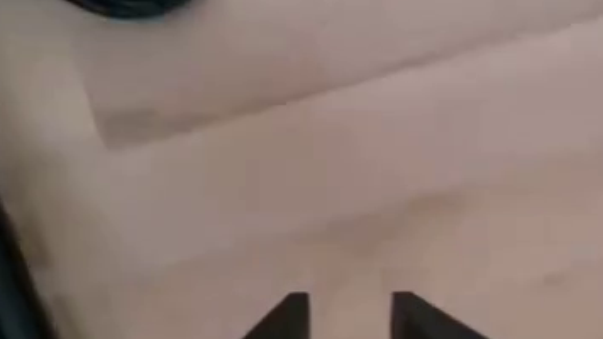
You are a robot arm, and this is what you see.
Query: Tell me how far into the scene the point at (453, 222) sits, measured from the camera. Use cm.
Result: approximately 21.1 cm
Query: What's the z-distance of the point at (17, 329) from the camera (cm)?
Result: approximately 19.4 cm
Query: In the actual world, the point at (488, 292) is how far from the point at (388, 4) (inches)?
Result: approximately 4.6 in
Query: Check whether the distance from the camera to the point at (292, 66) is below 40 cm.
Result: yes
